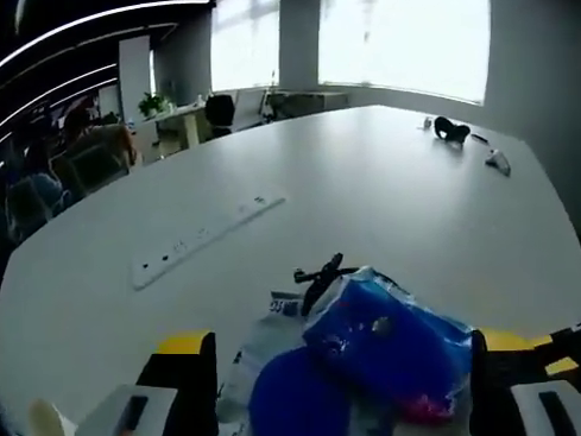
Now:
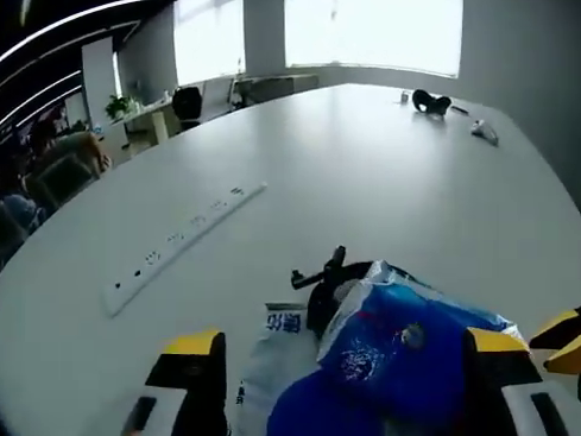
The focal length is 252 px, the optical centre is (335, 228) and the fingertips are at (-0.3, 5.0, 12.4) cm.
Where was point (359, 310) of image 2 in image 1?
[337, 299]
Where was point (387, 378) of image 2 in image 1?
[358, 358]
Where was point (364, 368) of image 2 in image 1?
[337, 348]
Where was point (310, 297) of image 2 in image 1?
[307, 290]
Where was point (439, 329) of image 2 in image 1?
[407, 325]
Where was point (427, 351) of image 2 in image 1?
[395, 340]
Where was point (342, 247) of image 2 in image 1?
[340, 254]
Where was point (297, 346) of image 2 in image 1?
[291, 326]
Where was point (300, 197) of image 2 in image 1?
[315, 210]
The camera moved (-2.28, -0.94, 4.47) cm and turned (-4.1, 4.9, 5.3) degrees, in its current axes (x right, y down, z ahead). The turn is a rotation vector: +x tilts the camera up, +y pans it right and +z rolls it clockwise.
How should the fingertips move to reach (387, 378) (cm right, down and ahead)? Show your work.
Match in image 1: (358, 358)
Lens distortion: too large to triangulate
Depth by eye ≈ 13.0 cm
Right of the camera ≈ 3.2 cm
Down from the camera ≈ 9.0 cm
From the fingertips = (right, down, depth) − fingertips = (3.2, 9.0, 13.0) − (-0.3, 5.0, 12.4) = (3.5, 4.0, 0.6) cm
Between the fingers? no
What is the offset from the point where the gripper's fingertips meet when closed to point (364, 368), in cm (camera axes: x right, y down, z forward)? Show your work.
Match in image 1: (337, 348)
Lens distortion: too large to triangulate
Depth by eye ≈ 13.4 cm
Right of the camera ≈ 1.7 cm
Down from the camera ≈ 8.4 cm
From the fingertips = (right, down, depth) − fingertips = (1.7, 8.4, 13.4) − (-0.3, 5.0, 12.4) = (2.0, 3.4, 1.0) cm
Between the fingers? no
